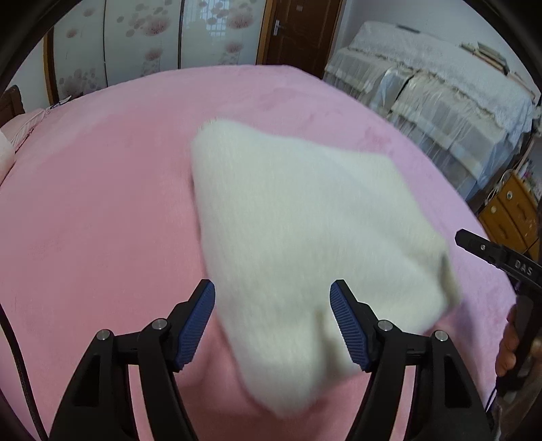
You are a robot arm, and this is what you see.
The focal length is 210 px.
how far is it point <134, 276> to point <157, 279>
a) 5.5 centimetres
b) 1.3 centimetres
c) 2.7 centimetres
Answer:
c
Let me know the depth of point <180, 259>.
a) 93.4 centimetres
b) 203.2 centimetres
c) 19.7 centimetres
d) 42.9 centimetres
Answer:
c
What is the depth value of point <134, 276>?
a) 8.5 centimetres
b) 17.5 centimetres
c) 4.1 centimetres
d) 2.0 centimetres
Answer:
b
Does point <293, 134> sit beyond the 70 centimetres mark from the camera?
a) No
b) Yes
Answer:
a
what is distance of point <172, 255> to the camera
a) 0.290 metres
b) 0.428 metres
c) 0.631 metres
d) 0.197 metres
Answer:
d
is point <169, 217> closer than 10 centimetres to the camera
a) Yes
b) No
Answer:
b
